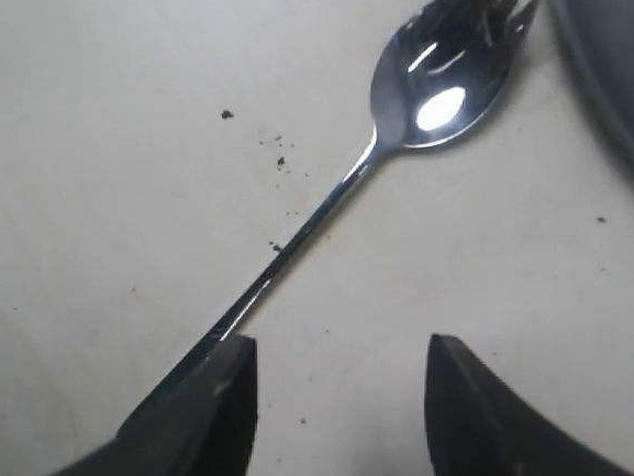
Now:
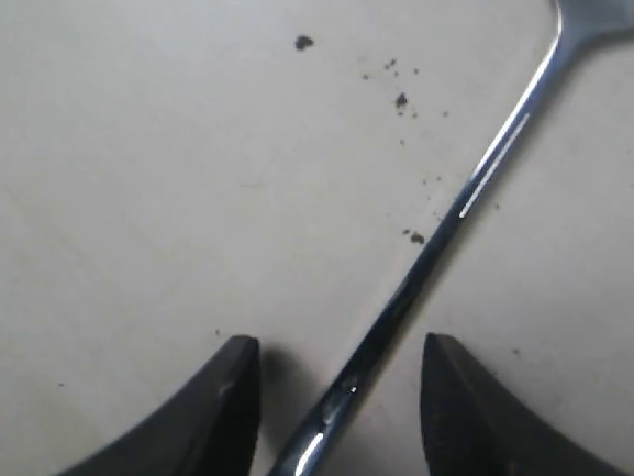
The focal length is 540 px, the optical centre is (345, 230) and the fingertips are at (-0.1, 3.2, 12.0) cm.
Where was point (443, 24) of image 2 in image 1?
[312, 121]
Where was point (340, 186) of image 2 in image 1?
[234, 206]
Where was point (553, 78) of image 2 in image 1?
[369, 165]
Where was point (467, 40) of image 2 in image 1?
[325, 133]
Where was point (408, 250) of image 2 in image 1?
[270, 254]
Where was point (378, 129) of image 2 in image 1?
[264, 176]
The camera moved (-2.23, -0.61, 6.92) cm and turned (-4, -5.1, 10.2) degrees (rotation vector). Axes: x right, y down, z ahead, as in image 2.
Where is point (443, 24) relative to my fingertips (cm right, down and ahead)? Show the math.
Match in image 1: (312, 121)
Lens distortion: small
Corrected for the turn = (312, 121) rotated by (4, 5.1, -10.2) degrees = (337, 85)
Shift in x = 337 − 443 = -106 px
Pixels from centre = 337 − 345 = -8 px
Depth = (focal length × move right − pixels from centre × move ahead) / shift = (540 × (-2.23) − (-8) × 6.92) / (-106) = (-1204.2 − (-55.36)) / (-106) = -1148.84 / (-106) = 10.8 cm
Right of the camera = (x − centre x) × depth / focal length = (443 − 345) × 10.8 / 540 = 2.0 cm
Down from the camera = (y − centre y) × depth / focal length = (24 − 230) × 10.8 / 540 = -4.1 cm
Offset = (right, down, depth) − fingertips = (2.0, -4.1, 10.8) − (-0.1, 3.2, 12.0) = (2.1, -7.3, -1.2) cm
If I closed now, would that point be between the fingertips? no
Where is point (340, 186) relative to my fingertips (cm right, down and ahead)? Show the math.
Match in image 1: (234, 206)
Lens distortion: small
Corrected for the turn = (234, 206) rotated by (4, 5.1, -10.2) degrees = (277, 184)
Shift in x = 277 − 340 = -63 px
Pixels from centre = 277 − 345 = -68 px
Depth = (focal length × move right − pixels from centre × move ahead) / shift = (540 × (-2.23) − (-68) × 6.92) / (-63) = (-1204.2 − (-470.56)) / (-63) = -733.64 / (-63) = 11.6 cm
Right of the camera = (x − centre x) × depth / focal length = (340 − 345) × 11.6 / 540 = -0.1 cm
Down from the camera = (y − centre y) × depth / focal length = (186 − 230) × 11.6 / 540 = -0.9 cm
Offset = (right, down, depth) − fingertips = (-0.1, -0.9, 11.6) − (-0.1, 3.2, 12.0) = (0.0, -4.1, -0.4) cm
If I closed now, would that point be between the fingertips? no
